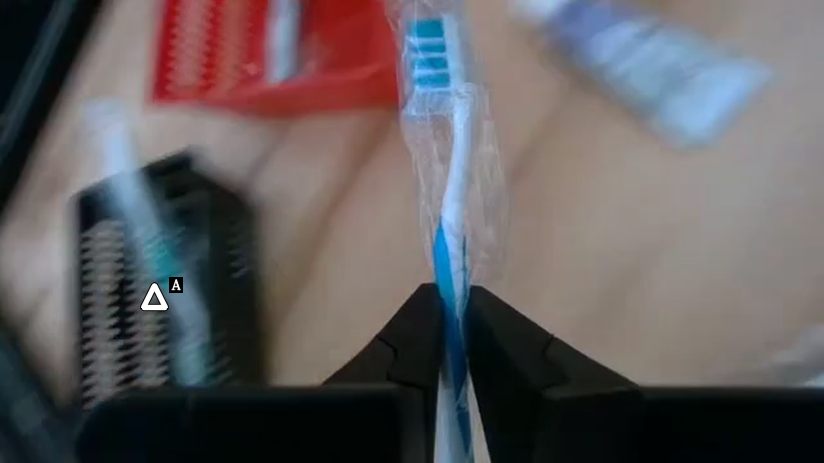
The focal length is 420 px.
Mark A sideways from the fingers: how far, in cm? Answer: That's 16.2 cm left.
